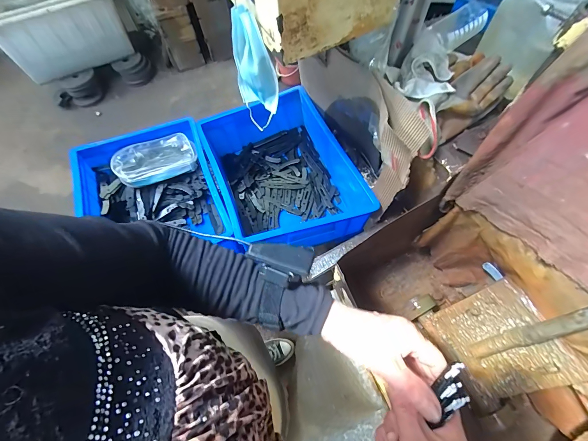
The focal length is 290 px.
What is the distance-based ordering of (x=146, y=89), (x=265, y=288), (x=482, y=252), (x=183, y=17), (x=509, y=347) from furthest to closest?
(x=146, y=89) > (x=183, y=17) > (x=482, y=252) > (x=509, y=347) > (x=265, y=288)

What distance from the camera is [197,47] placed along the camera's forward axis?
1790 mm

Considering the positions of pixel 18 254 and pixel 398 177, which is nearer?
pixel 18 254

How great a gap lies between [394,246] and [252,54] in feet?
1.42

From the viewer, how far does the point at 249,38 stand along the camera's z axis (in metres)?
0.43

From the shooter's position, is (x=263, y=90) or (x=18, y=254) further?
(x=263, y=90)

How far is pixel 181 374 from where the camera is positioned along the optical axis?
0.20 m

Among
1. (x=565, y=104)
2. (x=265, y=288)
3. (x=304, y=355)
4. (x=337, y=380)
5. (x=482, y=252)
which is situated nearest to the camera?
(x=265, y=288)

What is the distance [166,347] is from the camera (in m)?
0.21

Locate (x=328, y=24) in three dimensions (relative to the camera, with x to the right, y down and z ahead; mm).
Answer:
(47, -268, 393)

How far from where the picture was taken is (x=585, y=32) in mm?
327

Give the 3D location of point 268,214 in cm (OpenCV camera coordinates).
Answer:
(-6.4, -1.5, 73.0)

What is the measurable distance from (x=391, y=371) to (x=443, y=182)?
1.210ft

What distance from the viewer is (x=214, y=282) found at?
31.0 centimetres

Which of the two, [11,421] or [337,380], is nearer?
[11,421]

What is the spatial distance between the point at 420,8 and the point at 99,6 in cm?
178.6

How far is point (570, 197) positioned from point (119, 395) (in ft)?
1.58

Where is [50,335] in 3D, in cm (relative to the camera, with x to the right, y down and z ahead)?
(-13.3, 6.3, 15.8)

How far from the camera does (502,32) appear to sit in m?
0.54

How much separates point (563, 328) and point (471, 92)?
377 millimetres

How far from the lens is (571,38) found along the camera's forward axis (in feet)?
1.12

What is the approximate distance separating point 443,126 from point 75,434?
22.61 inches

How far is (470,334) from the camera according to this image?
48.7 centimetres
